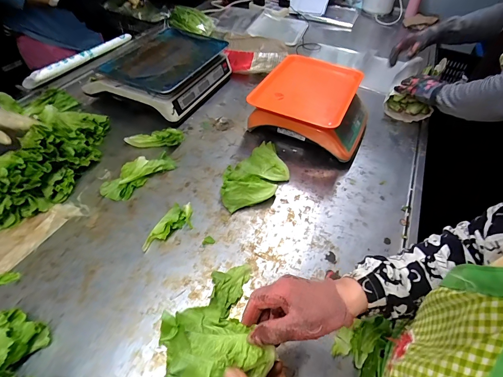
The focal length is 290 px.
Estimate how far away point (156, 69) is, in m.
0.827
